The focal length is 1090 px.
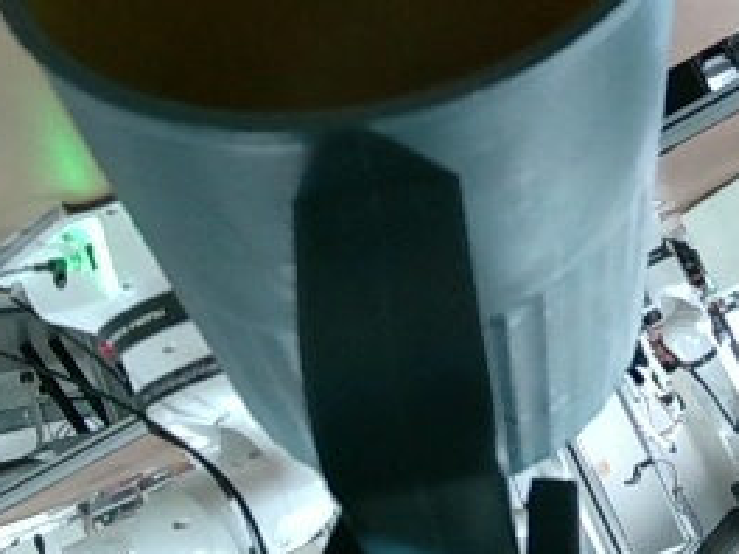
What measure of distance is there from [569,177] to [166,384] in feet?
3.421

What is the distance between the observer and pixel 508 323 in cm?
13.0

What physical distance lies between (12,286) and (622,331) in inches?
45.08

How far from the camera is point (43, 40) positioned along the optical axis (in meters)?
0.112

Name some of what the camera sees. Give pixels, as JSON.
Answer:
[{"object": "cup", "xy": [468, 244]}]

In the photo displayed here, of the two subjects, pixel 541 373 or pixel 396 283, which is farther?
pixel 541 373

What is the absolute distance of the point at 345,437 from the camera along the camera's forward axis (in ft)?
0.353

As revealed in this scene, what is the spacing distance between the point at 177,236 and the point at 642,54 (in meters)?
0.055

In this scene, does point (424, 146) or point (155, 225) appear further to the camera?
point (155, 225)

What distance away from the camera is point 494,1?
0.550 ft

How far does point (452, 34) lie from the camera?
17.6 centimetres

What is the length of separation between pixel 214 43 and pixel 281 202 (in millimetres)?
64

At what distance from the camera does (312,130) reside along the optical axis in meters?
0.103

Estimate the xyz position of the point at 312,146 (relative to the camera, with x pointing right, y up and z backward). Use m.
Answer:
(-0.005, 0.013, -0.105)

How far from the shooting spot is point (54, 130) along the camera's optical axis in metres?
0.946

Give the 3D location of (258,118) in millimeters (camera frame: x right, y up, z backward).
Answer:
(-10, 15, -104)

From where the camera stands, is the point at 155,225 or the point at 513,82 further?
the point at 155,225

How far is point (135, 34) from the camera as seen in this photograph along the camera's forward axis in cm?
15.2
